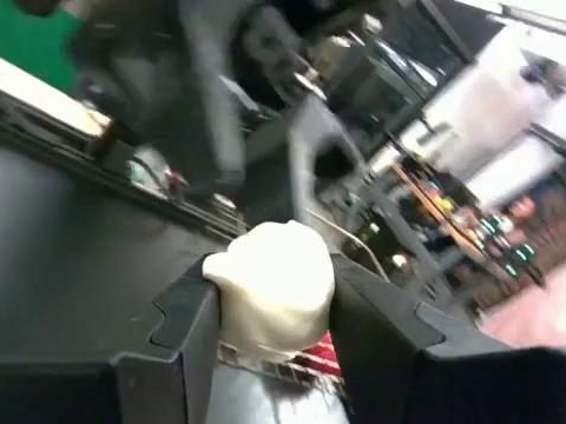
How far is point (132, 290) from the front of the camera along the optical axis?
14.99 inches

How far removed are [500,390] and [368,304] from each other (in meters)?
0.033

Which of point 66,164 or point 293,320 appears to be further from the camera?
point 66,164

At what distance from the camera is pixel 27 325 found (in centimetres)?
27.9

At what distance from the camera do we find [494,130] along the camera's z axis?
456.3 centimetres

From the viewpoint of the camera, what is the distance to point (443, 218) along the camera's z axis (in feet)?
10.488

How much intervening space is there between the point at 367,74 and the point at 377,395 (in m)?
4.907

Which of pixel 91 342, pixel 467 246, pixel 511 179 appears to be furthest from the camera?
pixel 511 179

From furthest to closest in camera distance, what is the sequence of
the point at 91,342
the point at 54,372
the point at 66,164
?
the point at 66,164 → the point at 91,342 → the point at 54,372

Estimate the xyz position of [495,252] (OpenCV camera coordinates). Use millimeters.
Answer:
(1693, 325, 3238)

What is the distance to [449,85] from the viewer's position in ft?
14.511

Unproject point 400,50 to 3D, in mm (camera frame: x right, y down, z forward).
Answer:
(1317, -1841, 4467)

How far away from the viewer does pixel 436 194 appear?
356.5 cm

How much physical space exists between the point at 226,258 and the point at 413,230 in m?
3.562

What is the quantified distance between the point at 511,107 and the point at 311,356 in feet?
16.037

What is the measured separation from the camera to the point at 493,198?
4343 mm

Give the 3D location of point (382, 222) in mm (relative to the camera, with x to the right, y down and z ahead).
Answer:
(822, 83, 3308)

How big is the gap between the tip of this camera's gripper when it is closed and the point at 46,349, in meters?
0.262

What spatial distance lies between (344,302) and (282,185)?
0.205 ft

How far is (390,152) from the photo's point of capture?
466.1cm

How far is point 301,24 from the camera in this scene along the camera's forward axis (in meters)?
0.177

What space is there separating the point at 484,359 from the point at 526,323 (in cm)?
415.8

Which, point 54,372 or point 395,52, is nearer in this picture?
point 54,372

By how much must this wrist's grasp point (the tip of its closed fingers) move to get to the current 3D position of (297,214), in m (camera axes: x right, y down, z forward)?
(0.005, -0.017, 0.020)

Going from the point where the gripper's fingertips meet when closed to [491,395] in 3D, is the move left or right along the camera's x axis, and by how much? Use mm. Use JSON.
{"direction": "right", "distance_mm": 25}

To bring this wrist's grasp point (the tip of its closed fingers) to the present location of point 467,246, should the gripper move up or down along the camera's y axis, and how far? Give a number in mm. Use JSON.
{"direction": "down", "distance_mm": 240}

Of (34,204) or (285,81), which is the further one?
(34,204)
